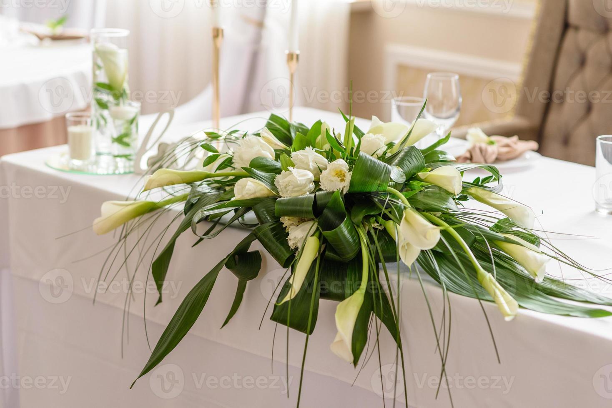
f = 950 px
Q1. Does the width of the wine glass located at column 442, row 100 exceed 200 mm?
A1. No

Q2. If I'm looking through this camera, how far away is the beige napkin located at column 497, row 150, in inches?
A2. I'd estimate 86.7 in.

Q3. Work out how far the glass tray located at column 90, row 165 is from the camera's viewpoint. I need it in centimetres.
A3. 206.3 cm from the camera.

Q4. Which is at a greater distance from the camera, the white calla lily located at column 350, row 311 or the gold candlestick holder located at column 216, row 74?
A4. The gold candlestick holder is farther.

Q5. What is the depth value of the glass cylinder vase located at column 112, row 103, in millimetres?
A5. I'd say 2058 mm.

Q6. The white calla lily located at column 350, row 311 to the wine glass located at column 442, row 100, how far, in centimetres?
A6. ~86.3 cm

